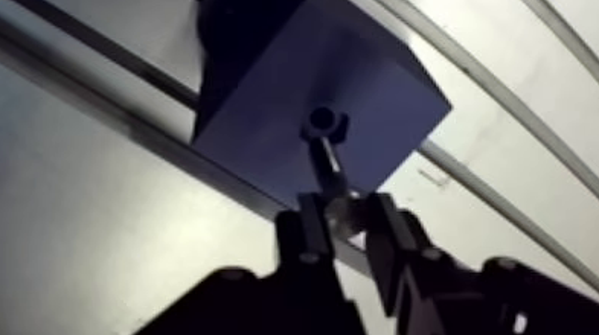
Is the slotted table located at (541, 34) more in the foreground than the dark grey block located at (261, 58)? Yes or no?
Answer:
No.
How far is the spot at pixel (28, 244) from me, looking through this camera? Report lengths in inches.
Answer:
12
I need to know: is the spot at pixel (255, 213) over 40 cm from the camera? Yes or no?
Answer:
No.
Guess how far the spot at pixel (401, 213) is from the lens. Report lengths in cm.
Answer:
17
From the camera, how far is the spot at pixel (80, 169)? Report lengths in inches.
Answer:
11
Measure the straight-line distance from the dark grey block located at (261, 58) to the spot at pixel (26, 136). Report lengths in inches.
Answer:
6
